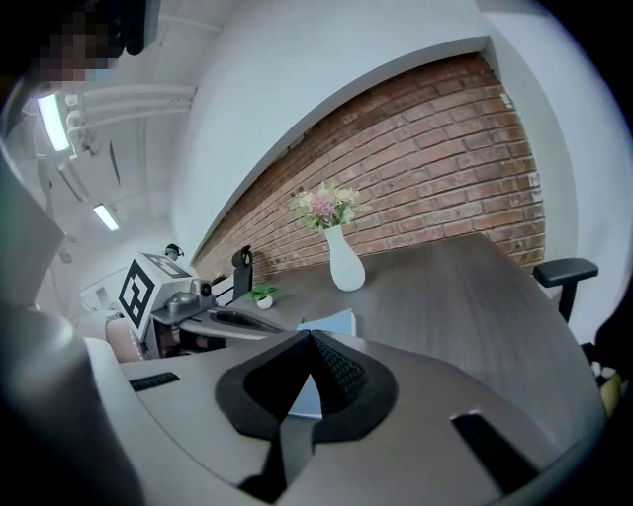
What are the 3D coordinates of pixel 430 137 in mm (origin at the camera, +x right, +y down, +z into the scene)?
(437, -451, 382)

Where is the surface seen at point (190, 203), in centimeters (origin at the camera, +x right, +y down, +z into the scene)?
(-166.6, -75.1, 162.3)

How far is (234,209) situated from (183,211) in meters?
1.639

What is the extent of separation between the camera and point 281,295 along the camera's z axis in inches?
25.88

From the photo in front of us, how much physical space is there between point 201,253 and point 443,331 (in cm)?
340.2

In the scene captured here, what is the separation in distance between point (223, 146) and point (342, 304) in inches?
49.75

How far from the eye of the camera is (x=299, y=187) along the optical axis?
0.797 meters

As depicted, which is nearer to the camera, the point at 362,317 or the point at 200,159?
the point at 362,317

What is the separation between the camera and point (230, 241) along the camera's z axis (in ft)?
5.064

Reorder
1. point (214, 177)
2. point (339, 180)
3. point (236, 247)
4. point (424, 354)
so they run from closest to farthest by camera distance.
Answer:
point (424, 354) → point (339, 180) → point (214, 177) → point (236, 247)

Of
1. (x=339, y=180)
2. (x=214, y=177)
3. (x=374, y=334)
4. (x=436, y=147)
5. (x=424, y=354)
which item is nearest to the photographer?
(x=424, y=354)

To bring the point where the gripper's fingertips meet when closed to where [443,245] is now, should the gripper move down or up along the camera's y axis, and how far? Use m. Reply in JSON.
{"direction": "up", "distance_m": 0.100}

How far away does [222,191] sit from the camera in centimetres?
104.0

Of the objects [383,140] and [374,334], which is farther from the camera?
[383,140]

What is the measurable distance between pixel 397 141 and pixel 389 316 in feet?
2.074

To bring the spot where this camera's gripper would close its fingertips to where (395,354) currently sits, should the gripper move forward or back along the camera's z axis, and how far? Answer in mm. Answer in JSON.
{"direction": "back", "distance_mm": 43}

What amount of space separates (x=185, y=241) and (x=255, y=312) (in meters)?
3.230

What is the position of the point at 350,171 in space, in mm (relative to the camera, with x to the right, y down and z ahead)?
(168, -395, 612)

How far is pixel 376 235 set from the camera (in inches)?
26.12

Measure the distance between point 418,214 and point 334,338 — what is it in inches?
25.31

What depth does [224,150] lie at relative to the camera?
0.843 m

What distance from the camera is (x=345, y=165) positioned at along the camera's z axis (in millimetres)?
612

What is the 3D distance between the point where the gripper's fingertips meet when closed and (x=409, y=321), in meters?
0.247

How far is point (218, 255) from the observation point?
6.428 ft

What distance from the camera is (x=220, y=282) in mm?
1399

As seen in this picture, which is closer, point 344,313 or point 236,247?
point 344,313

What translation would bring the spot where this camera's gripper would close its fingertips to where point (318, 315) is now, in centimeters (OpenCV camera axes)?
(2.2, 10.6, 29.4)
